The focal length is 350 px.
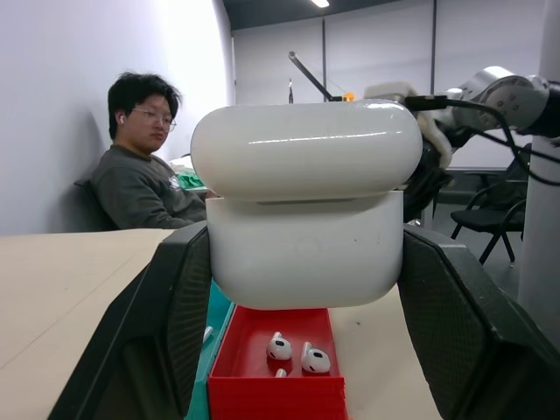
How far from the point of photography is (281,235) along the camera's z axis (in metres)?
0.086

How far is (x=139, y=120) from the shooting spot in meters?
1.017

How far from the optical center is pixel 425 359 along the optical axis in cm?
7.6

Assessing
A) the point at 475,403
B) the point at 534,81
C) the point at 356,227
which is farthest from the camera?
the point at 534,81

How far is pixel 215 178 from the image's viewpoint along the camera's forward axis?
7.9 centimetres

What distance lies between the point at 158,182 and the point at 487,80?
83.0cm

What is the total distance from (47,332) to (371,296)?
1.214 feet

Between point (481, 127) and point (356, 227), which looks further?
point (481, 127)

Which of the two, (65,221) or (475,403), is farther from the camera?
(65,221)

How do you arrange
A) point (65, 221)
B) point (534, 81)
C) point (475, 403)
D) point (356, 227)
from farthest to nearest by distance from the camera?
point (65, 221) > point (534, 81) > point (356, 227) > point (475, 403)

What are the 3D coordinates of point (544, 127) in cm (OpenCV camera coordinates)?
(28.0, -9.2, 35.5)

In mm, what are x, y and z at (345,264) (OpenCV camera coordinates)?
(16, 12, 85)

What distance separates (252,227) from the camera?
86 millimetres

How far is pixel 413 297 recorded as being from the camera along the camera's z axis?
0.278 ft

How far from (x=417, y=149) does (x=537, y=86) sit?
1.179 feet

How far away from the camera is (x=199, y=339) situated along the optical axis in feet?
0.259

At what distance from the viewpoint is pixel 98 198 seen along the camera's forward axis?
0.897 m

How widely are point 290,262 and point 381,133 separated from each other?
3.7cm

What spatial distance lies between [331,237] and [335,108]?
3.1 centimetres

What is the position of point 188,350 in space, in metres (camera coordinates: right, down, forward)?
(-0.019, 0.028, 0.072)

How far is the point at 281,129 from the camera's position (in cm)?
7.7

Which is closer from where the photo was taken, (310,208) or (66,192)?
(310,208)
